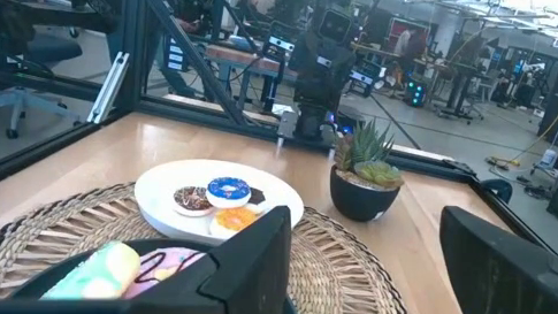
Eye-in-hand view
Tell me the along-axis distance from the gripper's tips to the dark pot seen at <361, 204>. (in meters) Approx. 0.364 m.
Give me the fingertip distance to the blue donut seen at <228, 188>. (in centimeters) That's about 34.1 cm.
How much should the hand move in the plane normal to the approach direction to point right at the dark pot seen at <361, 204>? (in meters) The in-plane displacement from the gripper axis to the dark pot seen at <361, 204> amounts to 0.037 m to the right and 0.175 m down.
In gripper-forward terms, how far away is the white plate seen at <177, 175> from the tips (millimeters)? 349 mm or so.
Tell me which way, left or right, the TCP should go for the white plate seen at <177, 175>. I'm going with left.
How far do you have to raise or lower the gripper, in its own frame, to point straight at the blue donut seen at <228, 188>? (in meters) For the arm to point straight at the blue donut seen at <228, 188>, its up/down shift in the gripper's frame is 0.120 m down.
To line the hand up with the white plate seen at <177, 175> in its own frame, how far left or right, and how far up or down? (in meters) Move the gripper 0.203 m to the left and 0.127 m down.
